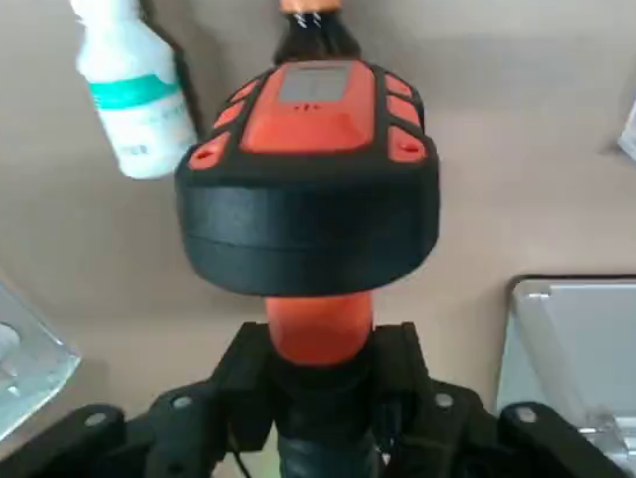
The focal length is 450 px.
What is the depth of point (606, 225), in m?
0.292
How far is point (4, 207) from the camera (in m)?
0.315
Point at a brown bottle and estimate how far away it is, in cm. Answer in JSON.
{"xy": [319, 36], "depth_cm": 21.1}
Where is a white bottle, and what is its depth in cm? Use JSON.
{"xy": [125, 63], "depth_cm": 21.6}
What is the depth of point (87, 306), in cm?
36.0
